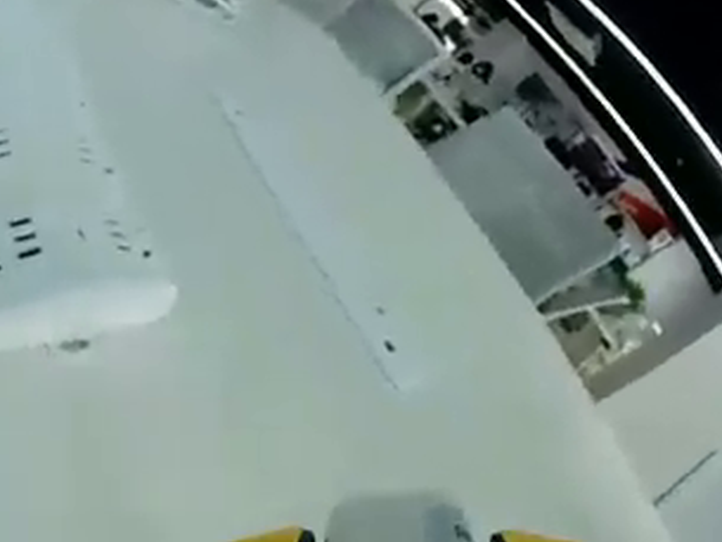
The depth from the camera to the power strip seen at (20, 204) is 0.139 meters.
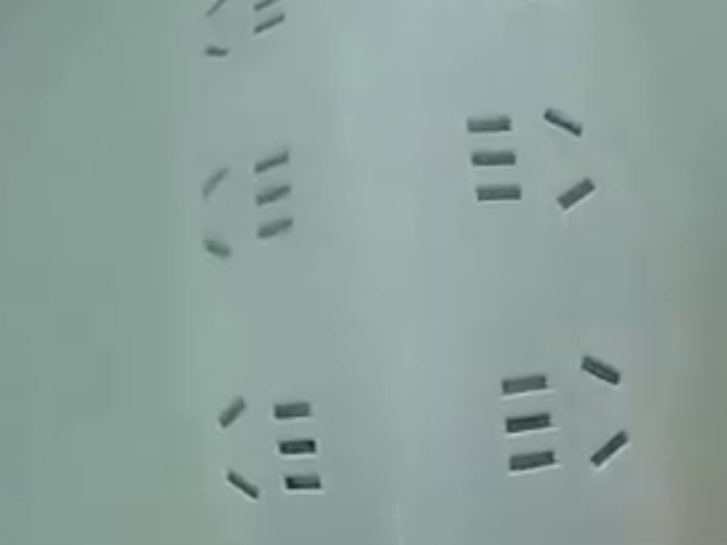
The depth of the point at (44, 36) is 0.170 meters.
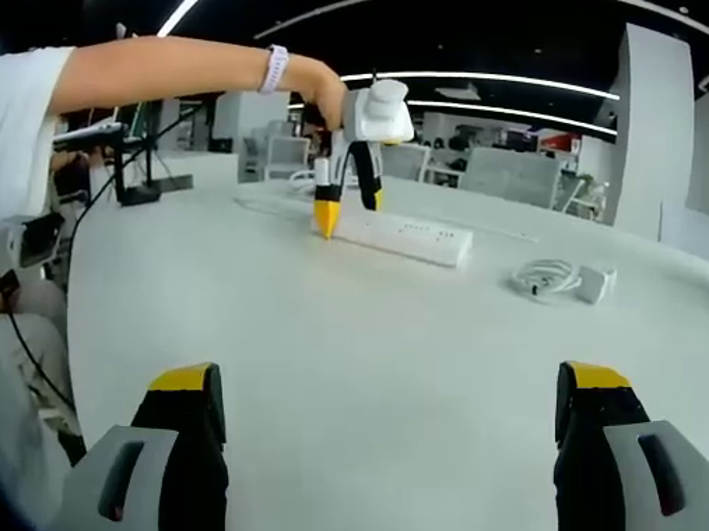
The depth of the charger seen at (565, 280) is 0.243 meters.
